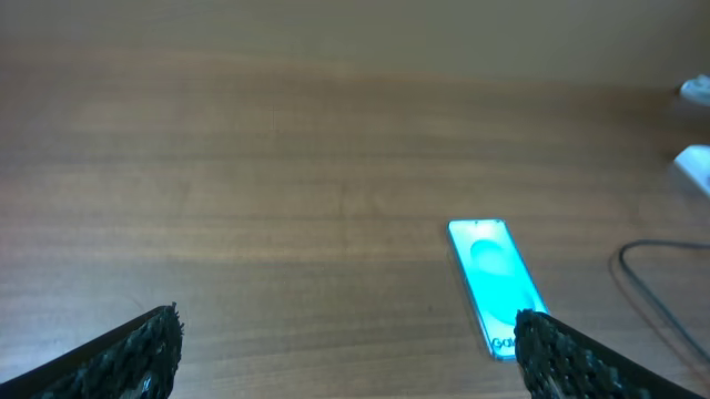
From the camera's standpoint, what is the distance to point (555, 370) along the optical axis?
8.1 centimetres

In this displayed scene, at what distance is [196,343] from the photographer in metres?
0.280

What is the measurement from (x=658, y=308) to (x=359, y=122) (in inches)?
15.78

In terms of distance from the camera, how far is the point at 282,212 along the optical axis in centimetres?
37.9

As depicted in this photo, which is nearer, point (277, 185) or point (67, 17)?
point (277, 185)

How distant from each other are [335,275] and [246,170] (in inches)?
6.53

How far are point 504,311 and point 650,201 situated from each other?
320 millimetres

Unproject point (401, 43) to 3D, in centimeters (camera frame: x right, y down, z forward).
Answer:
(7.5, -26.1, 59.6)

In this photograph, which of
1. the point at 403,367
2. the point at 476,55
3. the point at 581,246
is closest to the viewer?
the point at 403,367

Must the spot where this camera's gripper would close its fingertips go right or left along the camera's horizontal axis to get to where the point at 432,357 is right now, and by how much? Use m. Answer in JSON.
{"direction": "right", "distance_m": 0.065}

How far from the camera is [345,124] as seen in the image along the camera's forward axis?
495 millimetres

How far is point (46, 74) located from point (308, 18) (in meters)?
0.366

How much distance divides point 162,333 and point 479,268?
1.061ft

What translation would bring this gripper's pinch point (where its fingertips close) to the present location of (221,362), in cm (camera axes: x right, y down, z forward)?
(-10.2, 9.0, 17.8)

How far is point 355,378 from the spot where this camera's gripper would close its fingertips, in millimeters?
213

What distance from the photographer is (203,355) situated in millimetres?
275

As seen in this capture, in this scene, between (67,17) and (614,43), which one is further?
(614,43)

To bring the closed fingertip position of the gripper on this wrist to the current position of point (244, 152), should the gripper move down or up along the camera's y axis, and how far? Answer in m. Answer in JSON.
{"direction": "up", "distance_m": 0.092}

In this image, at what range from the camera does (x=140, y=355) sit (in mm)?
79

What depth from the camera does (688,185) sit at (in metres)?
0.520

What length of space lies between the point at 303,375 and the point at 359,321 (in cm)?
6.4

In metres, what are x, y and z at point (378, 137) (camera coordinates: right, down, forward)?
(0.031, -0.084, 0.485)

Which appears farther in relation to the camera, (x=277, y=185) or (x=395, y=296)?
(x=277, y=185)

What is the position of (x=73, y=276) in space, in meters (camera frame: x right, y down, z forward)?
(-0.238, 0.064, 0.300)

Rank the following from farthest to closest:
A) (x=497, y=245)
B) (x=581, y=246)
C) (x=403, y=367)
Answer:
(x=581, y=246)
(x=497, y=245)
(x=403, y=367)

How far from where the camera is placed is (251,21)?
541 millimetres

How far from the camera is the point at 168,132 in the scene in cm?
43.4
